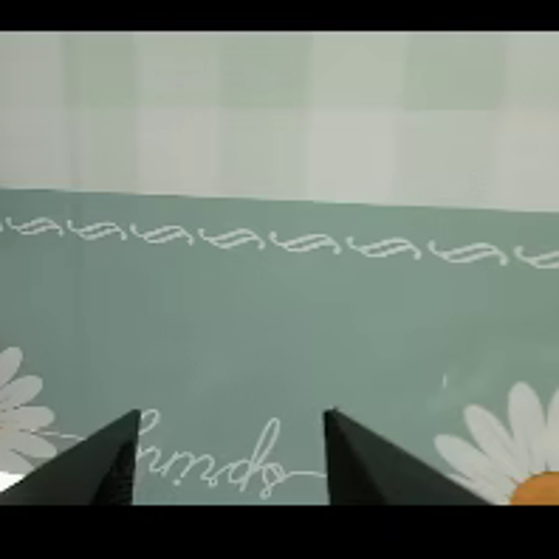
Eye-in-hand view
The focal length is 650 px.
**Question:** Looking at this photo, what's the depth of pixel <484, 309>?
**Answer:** Approx. 30.1 centimetres.

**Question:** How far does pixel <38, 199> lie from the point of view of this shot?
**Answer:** Approx. 33.3 centimetres.

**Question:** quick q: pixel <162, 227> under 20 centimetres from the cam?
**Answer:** No.

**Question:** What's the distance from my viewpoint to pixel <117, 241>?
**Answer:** Approx. 33.0 centimetres.

